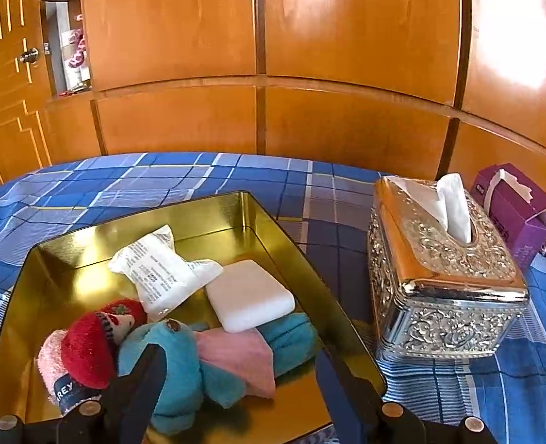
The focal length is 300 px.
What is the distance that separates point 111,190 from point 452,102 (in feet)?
2.181

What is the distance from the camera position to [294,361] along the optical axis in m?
0.208

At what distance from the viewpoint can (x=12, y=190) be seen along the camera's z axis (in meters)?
0.521

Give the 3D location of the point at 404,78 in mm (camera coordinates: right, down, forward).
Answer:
(250, -277, 478)

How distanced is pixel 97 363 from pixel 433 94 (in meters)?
0.637

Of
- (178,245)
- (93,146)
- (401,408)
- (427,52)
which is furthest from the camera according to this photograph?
(93,146)

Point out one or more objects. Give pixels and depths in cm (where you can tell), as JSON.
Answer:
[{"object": "teal plush", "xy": [179, 373], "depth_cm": 15.9}, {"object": "silver embossed tissue box", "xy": [441, 281], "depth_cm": 17.3}, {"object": "gold tin tray", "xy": [48, 281], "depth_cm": 28.1}, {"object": "purple tissue box", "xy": [519, 213]}, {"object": "pink cloth", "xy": [242, 354], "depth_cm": 19.4}, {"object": "white pouch", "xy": [160, 271], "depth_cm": 25.2}]

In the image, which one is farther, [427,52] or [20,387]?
[427,52]

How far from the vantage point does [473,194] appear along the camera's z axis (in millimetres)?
307

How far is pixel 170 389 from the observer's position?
6.00 inches

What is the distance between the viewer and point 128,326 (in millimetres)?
196

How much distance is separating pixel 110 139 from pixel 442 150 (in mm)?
739

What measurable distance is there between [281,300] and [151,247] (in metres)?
0.141

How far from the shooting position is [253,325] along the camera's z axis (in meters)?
0.212

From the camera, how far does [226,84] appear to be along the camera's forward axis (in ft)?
1.770

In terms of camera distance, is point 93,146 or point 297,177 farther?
point 93,146

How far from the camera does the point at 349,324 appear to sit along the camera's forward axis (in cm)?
19.2

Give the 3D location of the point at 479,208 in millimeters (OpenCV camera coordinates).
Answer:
(206, -22, 247)
